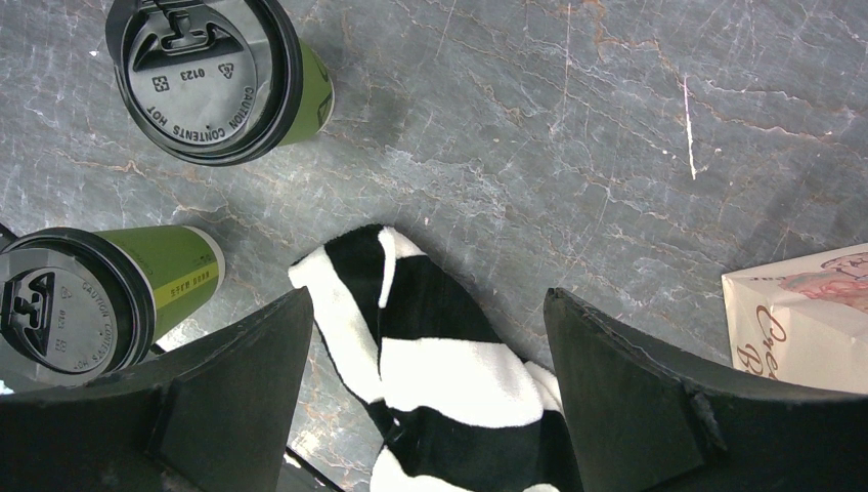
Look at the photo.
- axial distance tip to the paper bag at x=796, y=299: 2 inches.
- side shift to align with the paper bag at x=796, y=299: Right: 8 inches.
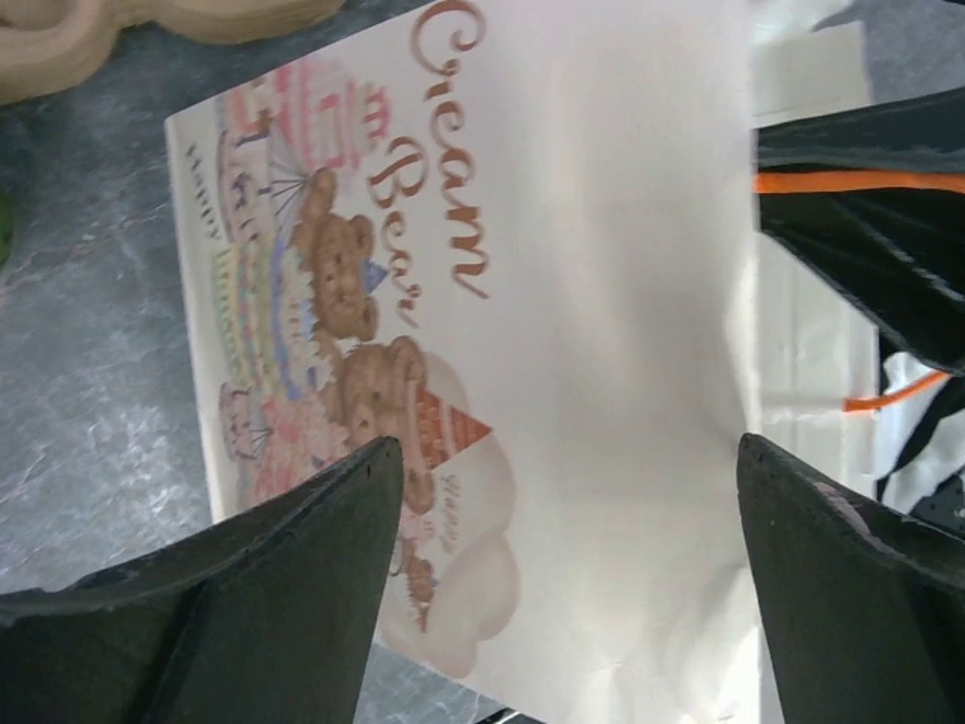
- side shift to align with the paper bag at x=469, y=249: Left: 1 inch.
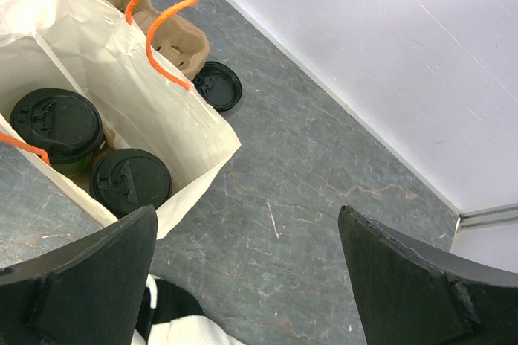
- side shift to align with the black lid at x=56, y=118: Left: 8 inches.
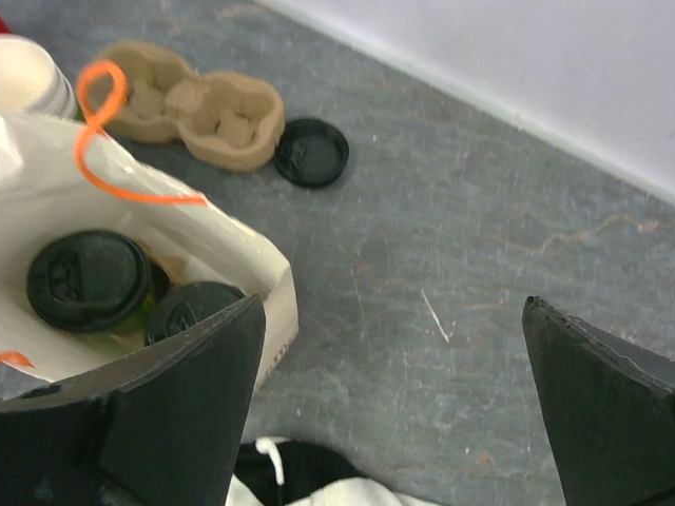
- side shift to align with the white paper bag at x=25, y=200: Left: 10 inches.
